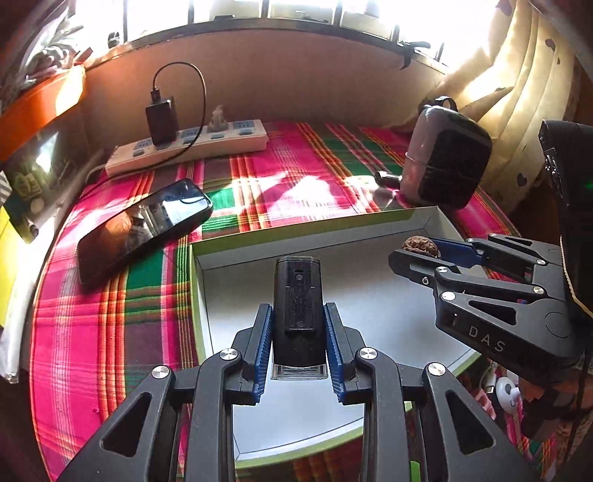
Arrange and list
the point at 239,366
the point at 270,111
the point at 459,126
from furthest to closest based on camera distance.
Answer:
1. the point at 270,111
2. the point at 459,126
3. the point at 239,366

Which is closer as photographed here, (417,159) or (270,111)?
(417,159)

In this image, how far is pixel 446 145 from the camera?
191 millimetres

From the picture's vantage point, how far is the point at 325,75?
0.35 m

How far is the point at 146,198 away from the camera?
0.698ft

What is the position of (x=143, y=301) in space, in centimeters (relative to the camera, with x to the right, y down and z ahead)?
(-12.5, 4.0, 15.3)

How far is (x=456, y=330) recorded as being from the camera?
0.08m

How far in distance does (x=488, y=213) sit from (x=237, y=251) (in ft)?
1.37

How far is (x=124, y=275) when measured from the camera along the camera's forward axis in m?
0.16

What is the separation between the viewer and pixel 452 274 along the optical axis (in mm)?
105

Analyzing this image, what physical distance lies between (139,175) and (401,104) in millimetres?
552

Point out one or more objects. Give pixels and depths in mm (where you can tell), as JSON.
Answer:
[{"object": "curtain", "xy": [518, 74]}, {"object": "box", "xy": [418, 218], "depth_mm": 213}, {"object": "overexposed window", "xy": [297, 7]}]

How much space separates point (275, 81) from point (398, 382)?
477 mm

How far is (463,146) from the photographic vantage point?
0.616 ft

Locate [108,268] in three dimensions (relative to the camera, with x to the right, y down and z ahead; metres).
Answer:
(-0.171, 0.015, 0.156)

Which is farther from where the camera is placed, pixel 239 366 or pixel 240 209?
pixel 240 209

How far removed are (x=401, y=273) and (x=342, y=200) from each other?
0.13m

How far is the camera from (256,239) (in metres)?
0.17
